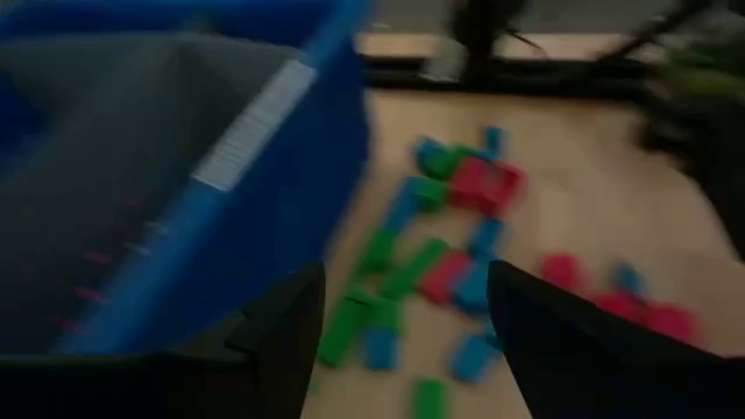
- How far ahead of your fingertips is the long red block at (438, 283), counting only the way the gripper faces?
- 244 mm.
- quick check: the long red block at (438, 283) left or right of the tool tip
- Right.
